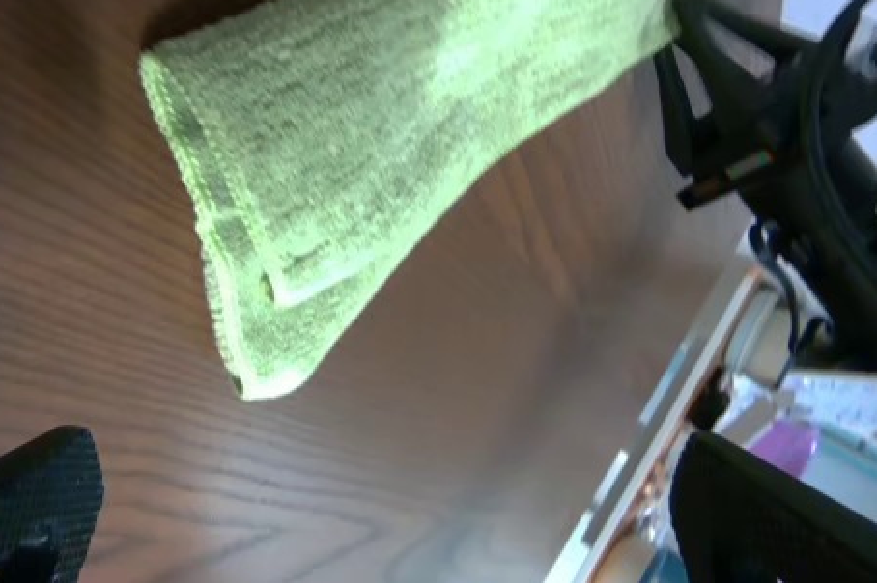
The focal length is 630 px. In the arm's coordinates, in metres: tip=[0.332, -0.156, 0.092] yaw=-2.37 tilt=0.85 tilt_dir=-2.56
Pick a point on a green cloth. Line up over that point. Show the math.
Green cloth: pixel (342, 103)
Where the gripper would land: (59, 212)
Error right in the image ≈ 0.065 m
Error up in the image ≈ 0.018 m
Image right, in the arm's axes = (cos(yaw), sin(yaw)) = (cos(-2.37), sin(-2.37)) = (-0.717, -0.697)
Image up, in the arm's axes = (-sin(yaw), cos(yaw)) = (0.697, -0.717)
Move = error right × image right + error up × image up = 0.065 × (-0.717, -0.697) + 0.018 × (0.697, -0.717) = (-0.034, -0.058) m
Goal = tip + move = (0.332, -0.156) + (-0.034, -0.058) = (0.298, -0.214) m
Distance to move = √((-0.034)² + (-0.058)²) = 0.067 m
Already lined up (within 0.02 m)? 0.067 ≥ 0.02, so no
